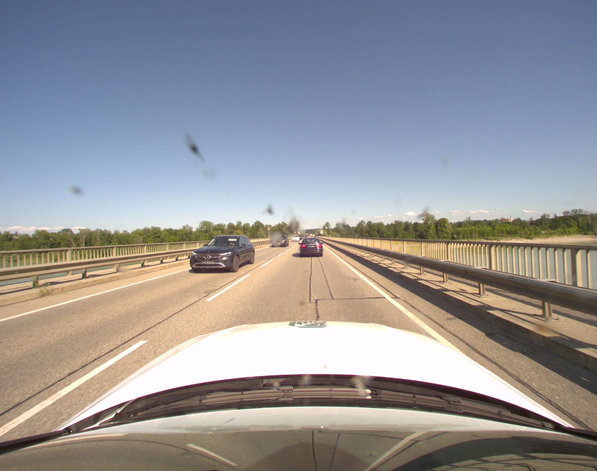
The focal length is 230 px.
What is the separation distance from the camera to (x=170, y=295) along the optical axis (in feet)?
20.4

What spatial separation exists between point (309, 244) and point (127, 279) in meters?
9.90

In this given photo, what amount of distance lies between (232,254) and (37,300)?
557 centimetres

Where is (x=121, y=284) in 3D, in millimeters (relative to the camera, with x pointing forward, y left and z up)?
(7577, 5631, -1544)

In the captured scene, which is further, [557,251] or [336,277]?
[336,277]

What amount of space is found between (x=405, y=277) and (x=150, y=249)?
1270 cm

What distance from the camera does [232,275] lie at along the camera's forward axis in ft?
29.9

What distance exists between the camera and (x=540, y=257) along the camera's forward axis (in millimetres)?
4671

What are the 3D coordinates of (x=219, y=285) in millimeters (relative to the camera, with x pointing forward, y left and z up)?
(7345, 2476, -1556)

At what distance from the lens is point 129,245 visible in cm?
1128

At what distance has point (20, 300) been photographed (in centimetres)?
573

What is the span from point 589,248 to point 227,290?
24.8 feet

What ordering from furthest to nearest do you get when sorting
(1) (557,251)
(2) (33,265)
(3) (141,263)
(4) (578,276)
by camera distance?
(3) (141,263)
(2) (33,265)
(1) (557,251)
(4) (578,276)

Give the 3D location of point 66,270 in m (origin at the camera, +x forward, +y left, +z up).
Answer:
(7.09, 6.88, -1.03)

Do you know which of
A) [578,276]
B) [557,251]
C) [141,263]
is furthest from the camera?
[141,263]

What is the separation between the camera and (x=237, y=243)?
12.1 m

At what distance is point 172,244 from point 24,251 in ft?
24.6

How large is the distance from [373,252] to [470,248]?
5511mm

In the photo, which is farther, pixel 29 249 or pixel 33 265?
pixel 29 249

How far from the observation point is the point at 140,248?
12135 mm

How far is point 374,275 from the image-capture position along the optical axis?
8614 mm

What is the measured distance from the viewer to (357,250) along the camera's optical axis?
59.7 ft
